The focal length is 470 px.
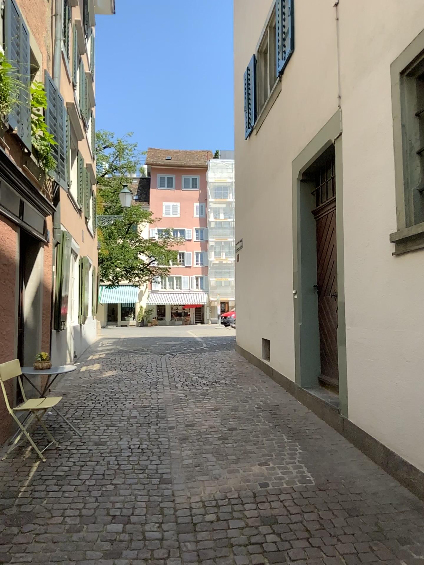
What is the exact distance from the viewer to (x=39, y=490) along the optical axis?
338 cm

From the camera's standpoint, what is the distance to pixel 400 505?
3.12 m

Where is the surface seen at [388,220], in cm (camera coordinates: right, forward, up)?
(135, 362, 46)

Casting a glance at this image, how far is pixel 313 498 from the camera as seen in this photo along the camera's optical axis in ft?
10.6

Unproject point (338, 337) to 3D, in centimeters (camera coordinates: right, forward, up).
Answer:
(124, 468, -56)

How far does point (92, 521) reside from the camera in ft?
9.69

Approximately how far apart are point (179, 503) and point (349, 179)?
10.5 ft

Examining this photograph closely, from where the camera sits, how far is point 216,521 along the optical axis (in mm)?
2980

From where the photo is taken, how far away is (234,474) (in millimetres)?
3686

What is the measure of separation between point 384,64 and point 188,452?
11.9 feet

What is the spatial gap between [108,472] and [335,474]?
1.78 m

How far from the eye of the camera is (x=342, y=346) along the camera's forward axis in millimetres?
4633

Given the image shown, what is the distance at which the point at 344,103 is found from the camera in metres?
4.56

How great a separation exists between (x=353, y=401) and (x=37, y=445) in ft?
9.68

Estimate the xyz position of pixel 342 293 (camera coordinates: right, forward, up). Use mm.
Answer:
(1260, 4586, -123)

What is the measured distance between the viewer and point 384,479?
3.56 m
